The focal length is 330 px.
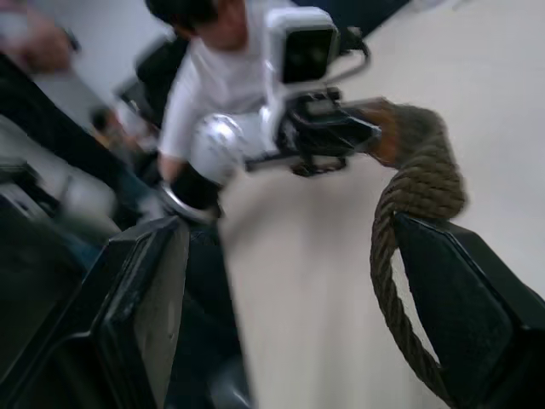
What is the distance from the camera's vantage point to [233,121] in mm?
343

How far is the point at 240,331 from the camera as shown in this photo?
0.315m

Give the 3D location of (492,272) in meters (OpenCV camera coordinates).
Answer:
(0.042, 0.014, 0.062)

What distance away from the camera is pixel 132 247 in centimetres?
6.9

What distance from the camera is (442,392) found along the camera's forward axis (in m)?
0.075

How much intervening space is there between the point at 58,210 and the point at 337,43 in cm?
34.1

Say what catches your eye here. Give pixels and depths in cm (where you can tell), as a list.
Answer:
- person (217,77)
- belt (417,182): 9.4 cm

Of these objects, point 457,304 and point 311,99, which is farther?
point 311,99

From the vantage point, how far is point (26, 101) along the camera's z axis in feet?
2.701

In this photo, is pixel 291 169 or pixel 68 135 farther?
pixel 68 135

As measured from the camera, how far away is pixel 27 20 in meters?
0.964

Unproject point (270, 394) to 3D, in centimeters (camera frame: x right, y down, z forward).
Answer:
(-0.1, 14.5, 24.5)

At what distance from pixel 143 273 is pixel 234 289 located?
32.1 cm

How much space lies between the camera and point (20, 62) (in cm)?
93.7

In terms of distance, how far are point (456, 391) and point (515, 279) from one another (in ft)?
0.091

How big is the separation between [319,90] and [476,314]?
21.3 cm

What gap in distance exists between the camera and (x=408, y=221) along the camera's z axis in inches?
3.48

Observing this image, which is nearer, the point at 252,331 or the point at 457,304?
the point at 457,304
